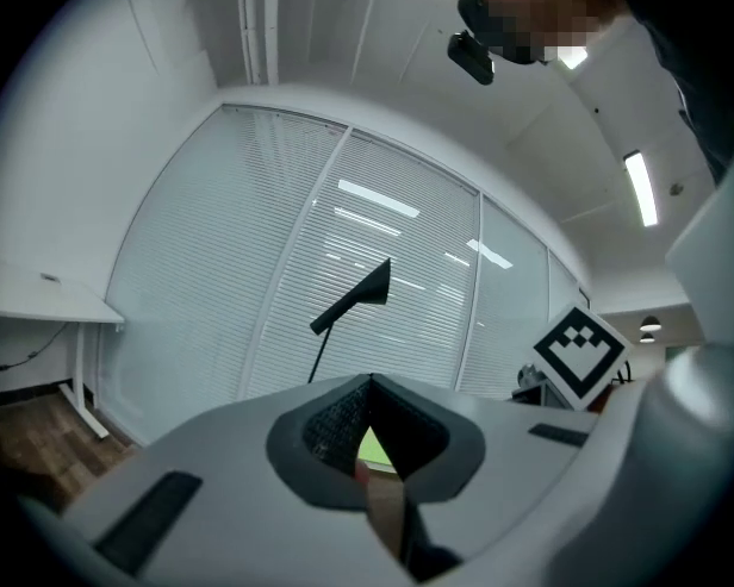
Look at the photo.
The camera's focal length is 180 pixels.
Looking at this photo, what's the depth of the surface at (342, 282)? Answer in mm. No need to be exact. Leave out the unit. Answer: 833
Find the depth of the surface at (277, 218). Answer in mm. No need to be exact. Leave out the unit. Answer: 775
How far away does the surface at (460, 370) sit from the point where this was shot? Answer in mm. No need to be exact. Leave out the unit. Answer: 924
Less than 400 mm from the camera: is that where the surface at (265, 163) is? Answer: No
What's the distance to the surface at (481, 241) from the camera position? Answer in mm. No need to be exact. Leave out the unit. Answer: 1072
